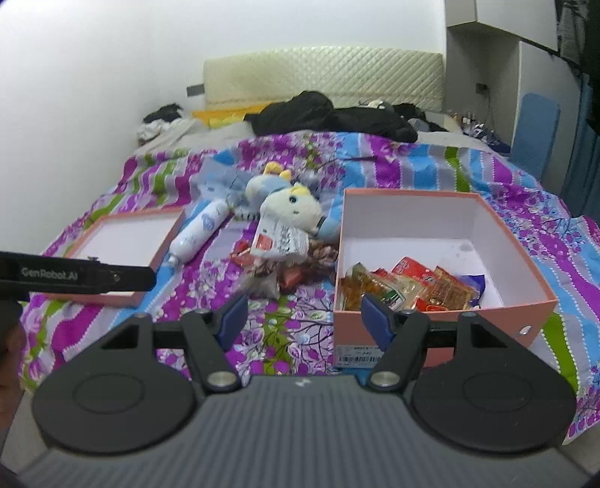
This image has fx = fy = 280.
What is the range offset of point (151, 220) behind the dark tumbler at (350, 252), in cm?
not in this picture
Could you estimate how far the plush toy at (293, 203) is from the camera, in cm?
55.7
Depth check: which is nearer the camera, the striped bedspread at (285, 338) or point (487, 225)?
striped bedspread at (285, 338)
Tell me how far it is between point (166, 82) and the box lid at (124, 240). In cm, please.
194.3
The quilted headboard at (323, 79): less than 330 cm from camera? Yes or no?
yes
